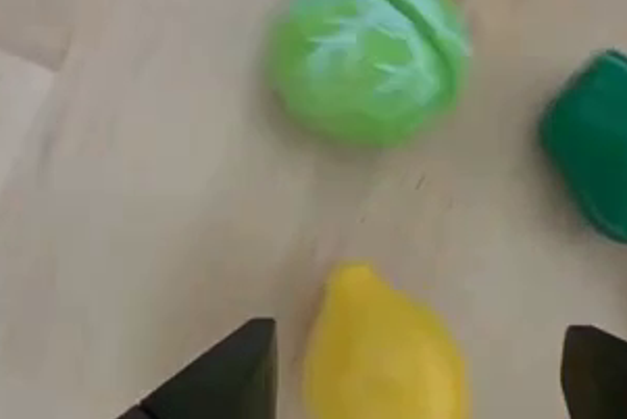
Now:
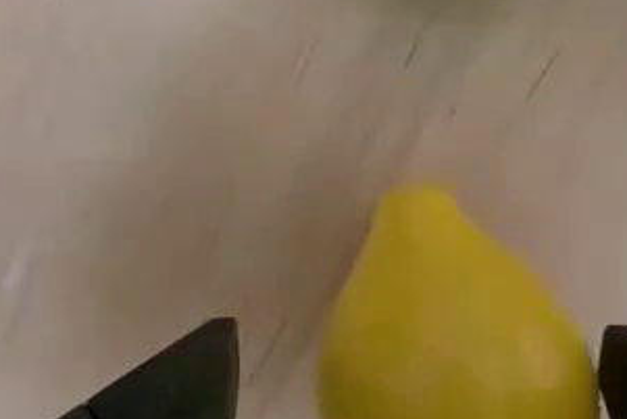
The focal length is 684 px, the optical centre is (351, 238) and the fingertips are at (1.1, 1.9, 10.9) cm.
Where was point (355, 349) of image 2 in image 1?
[323, 365]
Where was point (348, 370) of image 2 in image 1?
[321, 378]
